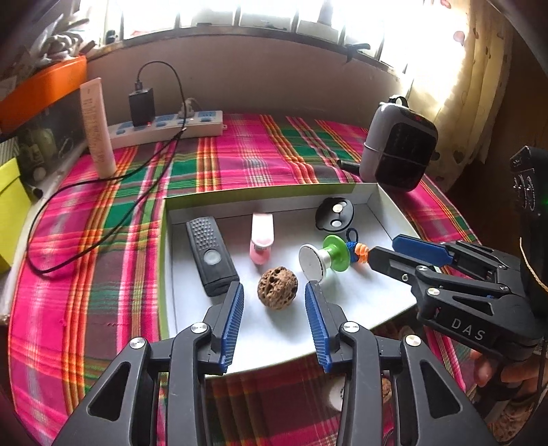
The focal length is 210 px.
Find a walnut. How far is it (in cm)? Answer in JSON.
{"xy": [277, 287], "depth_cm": 13.9}
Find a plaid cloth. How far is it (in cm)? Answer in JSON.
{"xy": [102, 274], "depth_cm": 14.4}
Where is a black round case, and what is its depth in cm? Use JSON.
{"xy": [335, 215], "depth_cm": 20.9}
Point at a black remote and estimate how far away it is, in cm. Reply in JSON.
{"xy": [211, 256], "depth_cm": 15.2}
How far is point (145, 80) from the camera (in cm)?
31.9
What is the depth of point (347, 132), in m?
0.45
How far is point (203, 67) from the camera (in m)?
0.35
